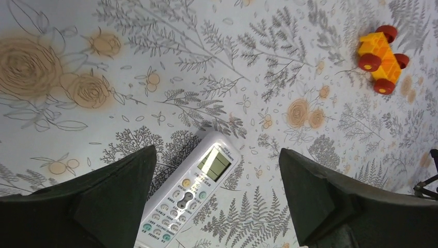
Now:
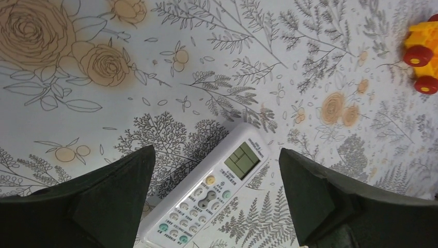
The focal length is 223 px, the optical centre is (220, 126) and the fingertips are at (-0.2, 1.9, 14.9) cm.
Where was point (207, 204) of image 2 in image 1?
[185, 205]
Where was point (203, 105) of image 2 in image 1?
[176, 118]
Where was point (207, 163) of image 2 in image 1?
[183, 168]
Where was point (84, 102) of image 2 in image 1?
[72, 122]
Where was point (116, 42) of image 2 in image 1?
[97, 72]
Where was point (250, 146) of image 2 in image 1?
[220, 151]
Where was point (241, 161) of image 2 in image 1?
[214, 165]
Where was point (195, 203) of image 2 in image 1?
[174, 204]
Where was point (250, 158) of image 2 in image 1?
[221, 162]
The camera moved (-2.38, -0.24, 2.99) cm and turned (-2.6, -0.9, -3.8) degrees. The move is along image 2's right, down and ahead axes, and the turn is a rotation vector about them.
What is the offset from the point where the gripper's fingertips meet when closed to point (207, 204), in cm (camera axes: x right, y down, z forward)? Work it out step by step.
Same point in image 1: (185, 205)
Lens distortion: small
Corrected for the turn = (185, 205) rotated by (2.6, 0.9, 3.8) degrees = (184, 191)
Disparity in x = 184 - 207 = -23 px
Pixels from centre = 184 - 220 = -36 px
Depth = (focal length · move right - pixels from centre · move ahead) / disparity = (223 · (-2.38) - (-36) · 2.99) / (-23) = (-530.74 - (-107.64)) / (-23) = -423.1 / (-23) = 18.4 cm
Right of the camera = (x - centre x) · depth / focal length = (207 - 220) · 18.4 / 223 = -1.1 cm
Down from the camera = (y - centre y) · depth / focal length = (204 - 126) · 18.4 / 223 = 6.4 cm
From the fingertips = (right, down, depth) - fingertips = (-1.1, 6.4, 18.4) - (-0.2, 1.9, 14.9) = (-0.9, 4.5, 3.5) cm
If I closed now, would that point be between the fingertips? no
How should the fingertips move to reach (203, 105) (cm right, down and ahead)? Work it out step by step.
Same point in image 1: (176, 118)
Lens distortion: small
Corrected for the turn = (176, 118) rotated by (2.6, 0.9, 3.8) degrees = (180, 105)
Disparity in x = 180 - 203 = -23 px
Pixels from centre = 180 - 220 = -40 px
Depth = (focal length · move right - pixels from centre · move ahead) / disparity = (223 · (-2.38) - (-40) · 2.99) / (-23) = (-530.74 - (-119.6)) / (-23) = -411.14 / (-23) = 17.9 cm
Right of the camera = (x - centre x) · depth / focal length = (203 - 220) · 17.9 / 223 = -1.4 cm
Down from the camera = (y - centre y) · depth / focal length = (105 - 126) · 17.9 / 223 = -1.7 cm
From the fingertips = (right, down, depth) - fingertips = (-1.4, -1.7, 17.9) - (-0.2, 1.9, 14.9) = (-1.2, -3.6, 3.0) cm
If I closed now, would that point be between the fingertips? no
